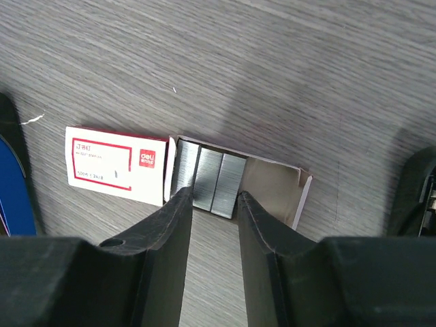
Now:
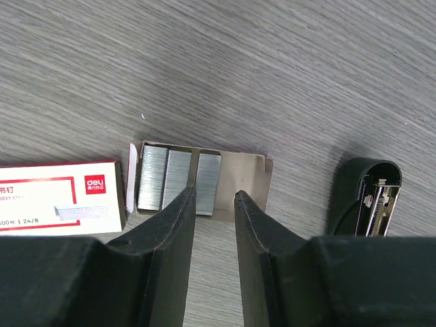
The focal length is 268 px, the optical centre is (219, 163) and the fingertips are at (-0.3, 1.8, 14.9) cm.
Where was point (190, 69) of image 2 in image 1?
[218, 39]
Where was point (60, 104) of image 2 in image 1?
[111, 80]
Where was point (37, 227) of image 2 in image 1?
[101, 183]
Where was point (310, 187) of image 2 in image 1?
[364, 181]
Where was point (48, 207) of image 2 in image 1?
[111, 169]
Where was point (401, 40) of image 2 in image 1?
out of view
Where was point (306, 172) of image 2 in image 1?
[357, 160]
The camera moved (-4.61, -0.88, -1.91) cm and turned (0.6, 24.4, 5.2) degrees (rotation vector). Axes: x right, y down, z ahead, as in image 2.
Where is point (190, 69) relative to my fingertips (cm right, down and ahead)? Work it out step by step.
In image 1: (218, 39)
Lens distortion: small
Corrected for the turn = (218, 39) rotated by (-0.6, -24.4, -5.2) degrees = (84, 35)
Shift in x = 84 - 190 = -106 px
Pixels from centre = 84 - 219 = -135 px
Depth = (focal length * move right - pixels from centre * move ahead) / shift = (268 * (-4.61) - (-135) * (-1.91)) / (-106) = (-1235.48 - 257.85) / (-106) = -1493.33 / (-106) = 14.1 cm
Right of the camera = (x - centre x) * depth / focal length = (190 - 219) * 14.1 / 268 = -1.5 cm
Down from the camera = (y - centre y) * depth / focal length = (69 - 163) * 14.1 / 268 = -4.9 cm
Offset = (right, down, depth) - fingertips = (-1.5, -4.9, 14.1) - (-0.3, 1.8, 14.9) = (-1.2, -6.7, -0.8) cm
Between the fingers? no
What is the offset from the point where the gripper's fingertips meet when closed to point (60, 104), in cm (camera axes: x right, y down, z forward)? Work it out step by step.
In image 1: (111, 80)
Lens distortion: small
Corrected for the turn = (111, 80) rotated by (-0.6, -24.4, -5.2) degrees = (-72, 75)
Shift in x = -72 - 60 = -132 px
Pixels from centre = -72 - 219 = -291 px
Depth = (focal length * move right - pixels from centre * move ahead) / shift = (268 * (-4.61) - (-291) * (-1.91)) / (-132) = (-1235.48 - 555.81) / (-132) = -1791.29 / (-132) = 13.6 cm
Right of the camera = (x - centre x) * depth / focal length = (60 - 219) * 13.6 / 268 = -8.1 cm
Down from the camera = (y - centre y) * depth / focal length = (104 - 163) * 13.6 / 268 = -3.0 cm
Offset = (right, down, depth) - fingertips = (-8.1, -3.0, 13.6) - (-0.3, 1.8, 14.9) = (-7.8, -4.8, -1.3) cm
Between the fingers? no
